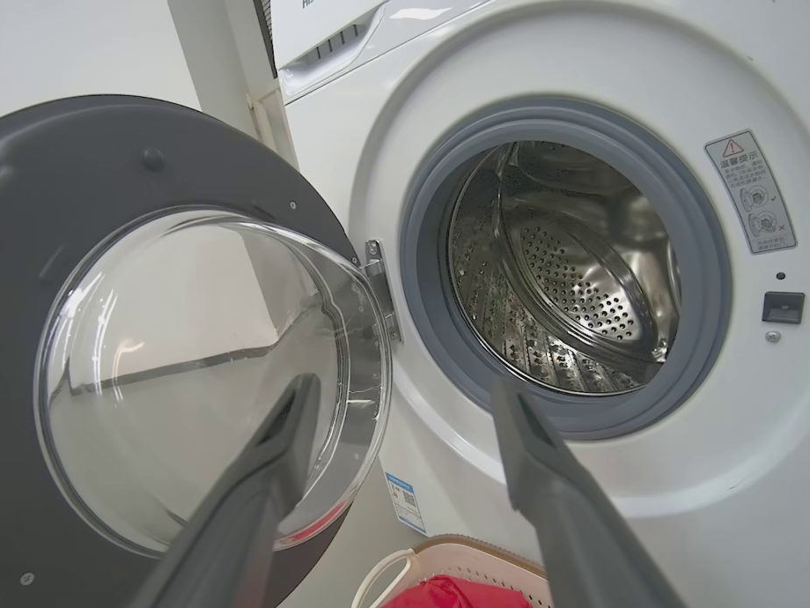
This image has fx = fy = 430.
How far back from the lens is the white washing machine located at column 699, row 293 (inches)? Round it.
That's 12 inches.
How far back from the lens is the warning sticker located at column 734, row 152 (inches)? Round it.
That's 11 inches.
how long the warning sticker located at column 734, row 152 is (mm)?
80 millimeters, roughly.
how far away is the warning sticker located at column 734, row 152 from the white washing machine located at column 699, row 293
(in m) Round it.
I get 0.10 meters.
